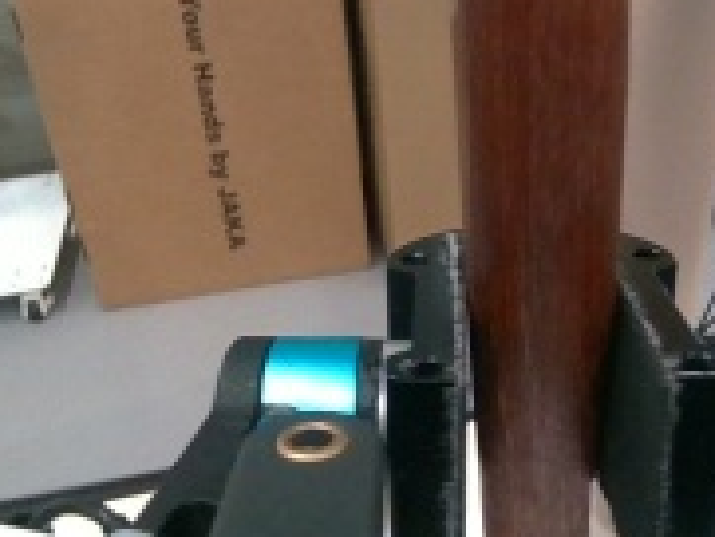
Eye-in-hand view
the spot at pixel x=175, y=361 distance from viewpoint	5.9 ft
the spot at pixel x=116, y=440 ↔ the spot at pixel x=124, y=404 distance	0.3 ft
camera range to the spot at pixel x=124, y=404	5.6 ft
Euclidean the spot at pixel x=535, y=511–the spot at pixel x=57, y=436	5.5 ft
